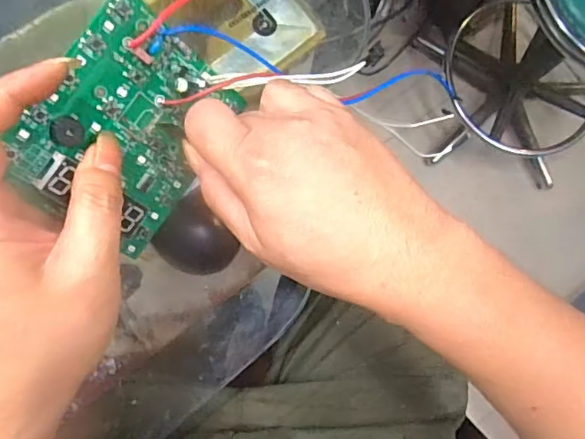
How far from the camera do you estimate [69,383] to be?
248mm

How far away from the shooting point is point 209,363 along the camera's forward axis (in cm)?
42.4

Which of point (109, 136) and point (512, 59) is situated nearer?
point (109, 136)

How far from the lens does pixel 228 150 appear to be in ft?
0.799

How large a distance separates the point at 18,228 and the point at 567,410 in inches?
10.51

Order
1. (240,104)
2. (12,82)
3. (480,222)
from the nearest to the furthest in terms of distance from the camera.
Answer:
(12,82) → (240,104) → (480,222)

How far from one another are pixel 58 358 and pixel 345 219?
140 mm

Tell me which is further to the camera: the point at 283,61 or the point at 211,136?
the point at 283,61

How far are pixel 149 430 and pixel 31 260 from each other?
0.237m

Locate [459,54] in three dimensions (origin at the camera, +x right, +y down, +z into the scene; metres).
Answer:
(0.375, -0.369, 1.125)

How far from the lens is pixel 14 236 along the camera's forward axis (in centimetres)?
22.6

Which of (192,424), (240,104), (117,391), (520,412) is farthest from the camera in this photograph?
(192,424)

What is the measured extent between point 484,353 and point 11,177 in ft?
0.781

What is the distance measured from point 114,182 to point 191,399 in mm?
231

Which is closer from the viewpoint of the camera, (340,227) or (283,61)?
(340,227)

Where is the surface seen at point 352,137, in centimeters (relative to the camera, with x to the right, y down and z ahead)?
(3.0, -4.0, 25.3)

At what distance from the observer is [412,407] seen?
1.677 feet

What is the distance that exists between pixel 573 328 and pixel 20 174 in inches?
11.12

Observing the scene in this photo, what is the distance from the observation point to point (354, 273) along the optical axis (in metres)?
0.239

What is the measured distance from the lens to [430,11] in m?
1.213

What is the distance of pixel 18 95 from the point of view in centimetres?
22.9

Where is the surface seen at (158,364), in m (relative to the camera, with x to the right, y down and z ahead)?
(-0.105, 0.115, 0.420)

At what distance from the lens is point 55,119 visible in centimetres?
25.7
